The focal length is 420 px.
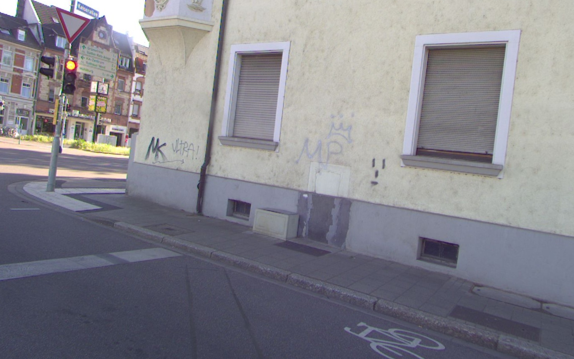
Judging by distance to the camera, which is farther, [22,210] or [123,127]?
[123,127]

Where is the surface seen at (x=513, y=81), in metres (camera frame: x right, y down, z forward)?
(3.30, -1.37, 5.89)

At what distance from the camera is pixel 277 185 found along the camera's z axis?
815 centimetres

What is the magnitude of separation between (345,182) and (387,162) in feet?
2.75

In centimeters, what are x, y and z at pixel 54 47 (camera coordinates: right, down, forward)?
(-3122, -1716, 5659)

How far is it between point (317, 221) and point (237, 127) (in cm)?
281

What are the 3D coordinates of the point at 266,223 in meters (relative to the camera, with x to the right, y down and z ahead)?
(-0.36, 0.78, 7.65)

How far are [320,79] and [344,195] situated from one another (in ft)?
7.01

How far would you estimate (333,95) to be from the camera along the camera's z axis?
24.6 ft

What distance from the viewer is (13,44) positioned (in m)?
52.0

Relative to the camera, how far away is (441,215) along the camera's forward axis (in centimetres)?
641

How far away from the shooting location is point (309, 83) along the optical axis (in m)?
7.77

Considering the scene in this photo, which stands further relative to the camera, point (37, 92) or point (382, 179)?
point (37, 92)

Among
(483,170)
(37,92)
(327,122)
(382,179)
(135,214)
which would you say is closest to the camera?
(483,170)

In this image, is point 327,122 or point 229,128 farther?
point 229,128

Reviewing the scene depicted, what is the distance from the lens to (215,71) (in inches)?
357

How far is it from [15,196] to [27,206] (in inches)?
52.4

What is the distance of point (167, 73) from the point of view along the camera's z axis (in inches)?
393

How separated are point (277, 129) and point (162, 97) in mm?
3545

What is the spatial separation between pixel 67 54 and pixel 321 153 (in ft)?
200

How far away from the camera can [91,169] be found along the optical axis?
18.9 meters

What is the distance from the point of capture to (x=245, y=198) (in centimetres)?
846

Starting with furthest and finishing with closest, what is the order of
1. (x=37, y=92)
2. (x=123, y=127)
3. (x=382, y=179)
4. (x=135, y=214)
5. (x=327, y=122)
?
(x=123, y=127), (x=37, y=92), (x=135, y=214), (x=327, y=122), (x=382, y=179)
